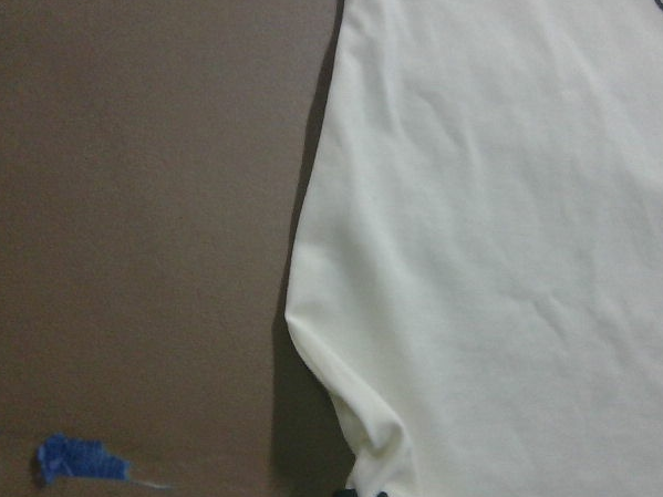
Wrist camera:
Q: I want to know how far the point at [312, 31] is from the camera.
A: About 18.0 centimetres.
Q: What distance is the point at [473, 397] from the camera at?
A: About 18.6 centimetres.
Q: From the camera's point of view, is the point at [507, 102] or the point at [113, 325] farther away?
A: The point at [507, 102].
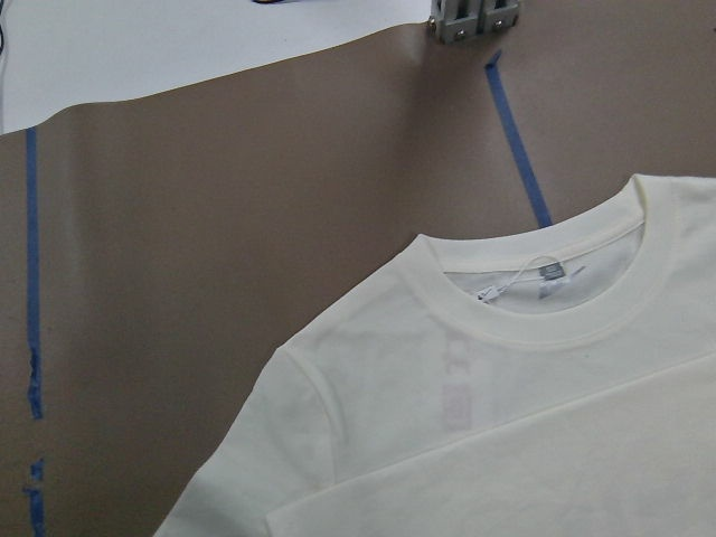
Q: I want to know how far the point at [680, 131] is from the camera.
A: About 39.7 centimetres.
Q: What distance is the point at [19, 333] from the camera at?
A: About 40.0 centimetres.
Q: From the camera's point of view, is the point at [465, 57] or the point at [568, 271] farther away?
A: The point at [465, 57].
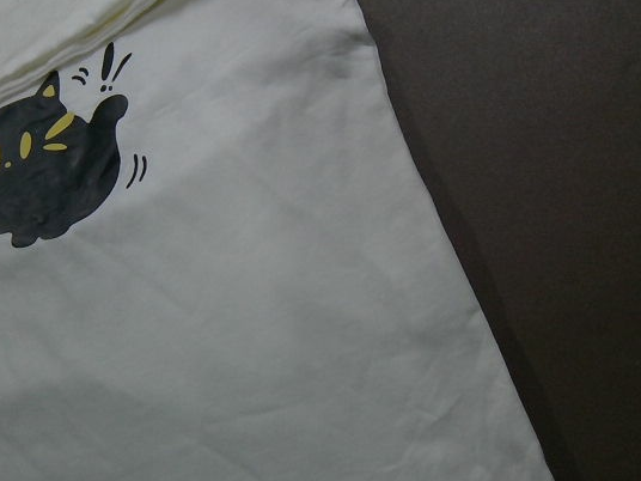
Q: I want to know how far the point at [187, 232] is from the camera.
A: About 30.9 centimetres.
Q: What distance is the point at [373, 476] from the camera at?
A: About 25.1 centimetres.
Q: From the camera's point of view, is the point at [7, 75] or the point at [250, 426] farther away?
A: The point at [7, 75].
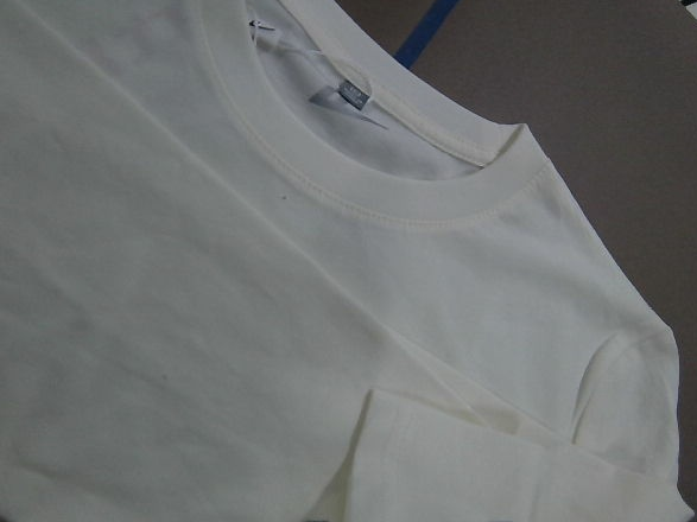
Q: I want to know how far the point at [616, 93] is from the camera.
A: About 33.5 centimetres.
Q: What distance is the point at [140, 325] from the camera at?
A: About 20.8 centimetres.
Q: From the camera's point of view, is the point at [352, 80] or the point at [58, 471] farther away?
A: The point at [352, 80].
